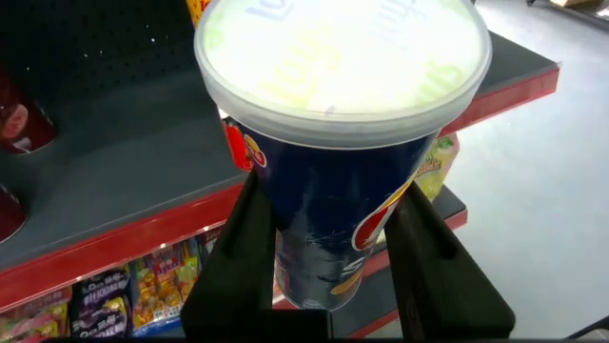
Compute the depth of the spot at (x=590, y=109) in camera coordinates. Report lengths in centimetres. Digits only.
182.6
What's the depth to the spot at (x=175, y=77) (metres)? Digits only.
0.527
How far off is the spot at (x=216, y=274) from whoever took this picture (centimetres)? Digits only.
7.2
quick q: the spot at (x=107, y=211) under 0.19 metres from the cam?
nope
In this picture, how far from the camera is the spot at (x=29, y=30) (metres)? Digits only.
0.423
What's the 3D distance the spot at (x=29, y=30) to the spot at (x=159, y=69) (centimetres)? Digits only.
16.7
